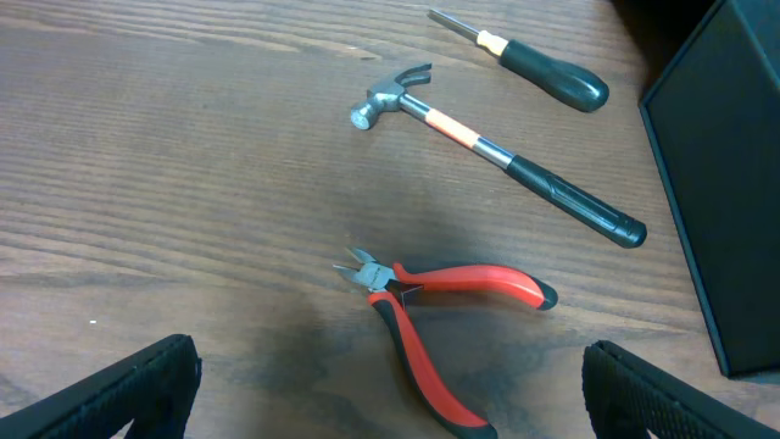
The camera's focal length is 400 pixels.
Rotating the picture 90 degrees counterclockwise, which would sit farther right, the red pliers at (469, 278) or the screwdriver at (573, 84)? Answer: the red pliers
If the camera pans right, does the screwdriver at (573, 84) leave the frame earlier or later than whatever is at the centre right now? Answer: later
